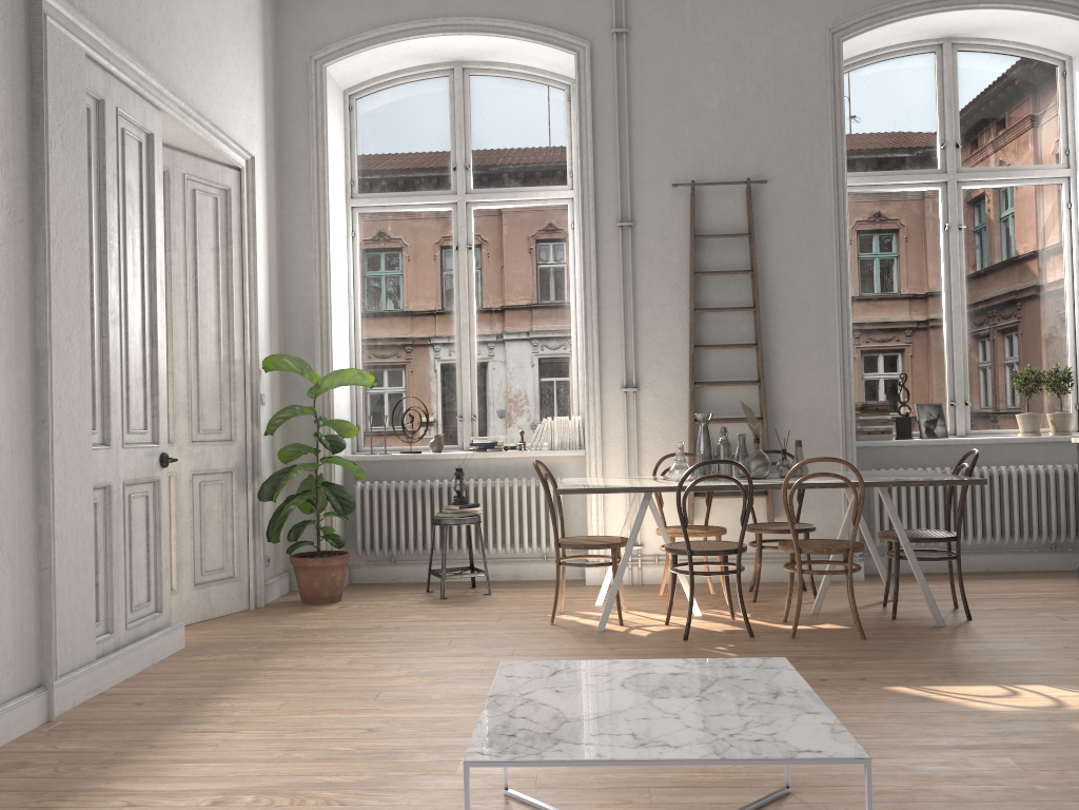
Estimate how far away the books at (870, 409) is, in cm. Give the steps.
Edges: (855, 408), (889, 409)
Real span ≈ 24.5 cm
Span in pixels = sqrt((889 - 855)^2 + (409 - 408)^2) = 34 px
Focal length ≈ 930 px
Distance from the camera = focal length * real span / span in pixels = 930 * 24.5 / 34 = 670.1 cm
